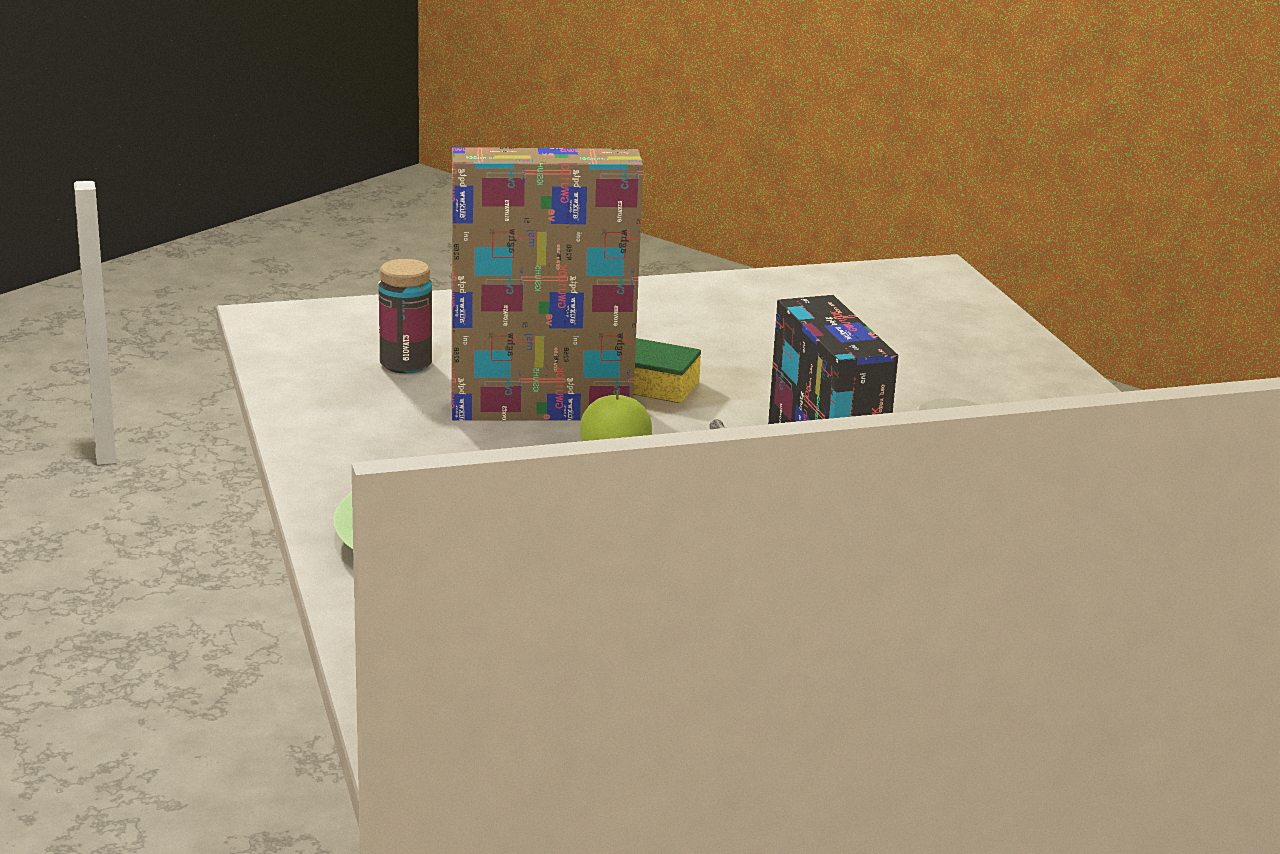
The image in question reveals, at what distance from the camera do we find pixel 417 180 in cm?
537.7

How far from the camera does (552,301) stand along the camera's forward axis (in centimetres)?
223.2

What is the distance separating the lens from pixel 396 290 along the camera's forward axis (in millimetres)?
2345

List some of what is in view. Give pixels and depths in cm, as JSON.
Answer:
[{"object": "box", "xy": [543, 280], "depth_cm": 222.1}]

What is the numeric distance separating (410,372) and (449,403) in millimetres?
92

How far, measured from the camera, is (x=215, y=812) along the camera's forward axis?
9.456ft

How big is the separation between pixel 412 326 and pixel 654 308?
1.217 ft

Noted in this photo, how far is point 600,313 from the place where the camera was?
2.24 meters

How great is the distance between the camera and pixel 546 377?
7.447 feet

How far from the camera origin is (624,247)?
7.260 ft

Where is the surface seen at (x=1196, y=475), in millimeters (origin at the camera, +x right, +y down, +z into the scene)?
(440, 38, 1632)

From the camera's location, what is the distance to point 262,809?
2.89 m

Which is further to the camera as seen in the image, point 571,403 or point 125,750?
point 125,750

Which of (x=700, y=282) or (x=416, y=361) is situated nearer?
(x=416, y=361)

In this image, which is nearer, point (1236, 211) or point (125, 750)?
point (125, 750)

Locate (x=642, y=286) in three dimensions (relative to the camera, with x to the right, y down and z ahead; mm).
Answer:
(3, -182, 2672)

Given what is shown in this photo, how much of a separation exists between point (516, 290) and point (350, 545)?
0.39 metres

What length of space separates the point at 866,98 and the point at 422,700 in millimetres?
3238
